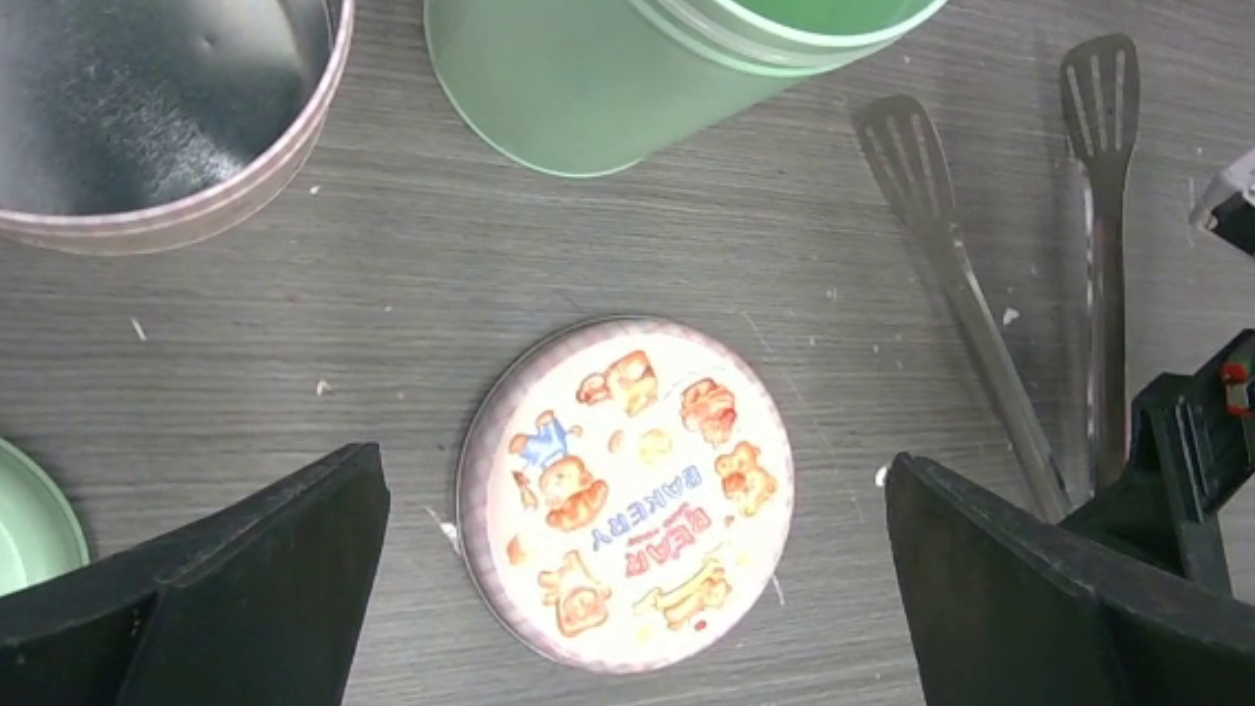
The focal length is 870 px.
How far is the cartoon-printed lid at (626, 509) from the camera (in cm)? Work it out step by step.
Real size ~ 13.0 cm
Opposite edges: (626, 321), (626, 671)
Size in the image = 671 - 321 = 350 px
Distance = focal length * real size / size in the image = 870 * 13.0 / 350 = 32.3 cm
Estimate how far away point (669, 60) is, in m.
0.198
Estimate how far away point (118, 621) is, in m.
0.074
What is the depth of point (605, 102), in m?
0.234
